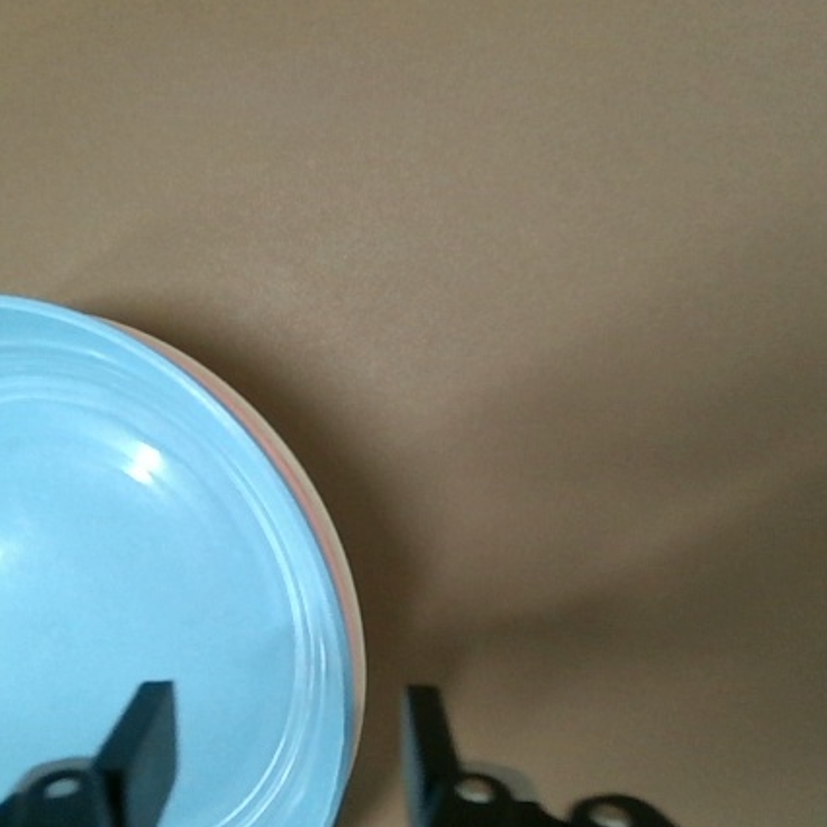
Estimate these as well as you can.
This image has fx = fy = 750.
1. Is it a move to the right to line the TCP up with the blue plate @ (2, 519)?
No.
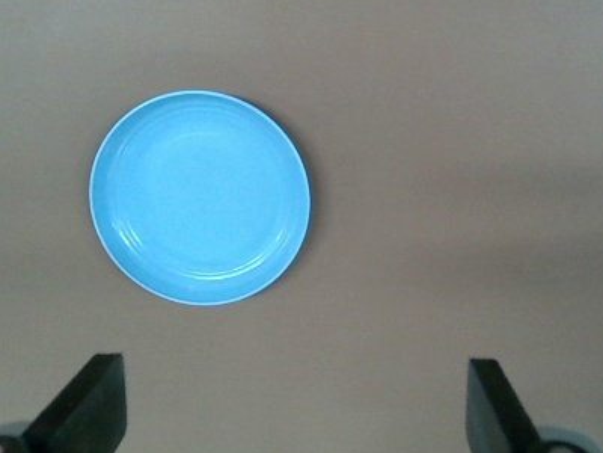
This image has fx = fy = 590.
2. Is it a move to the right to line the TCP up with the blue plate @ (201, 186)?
No.
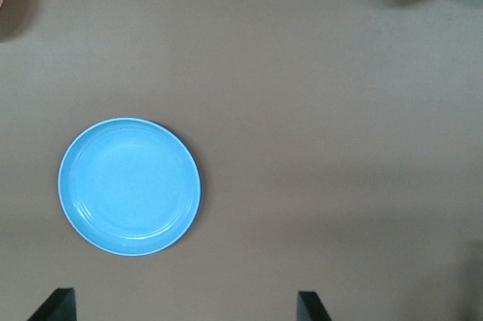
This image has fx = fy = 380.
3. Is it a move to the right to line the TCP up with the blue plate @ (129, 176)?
No.
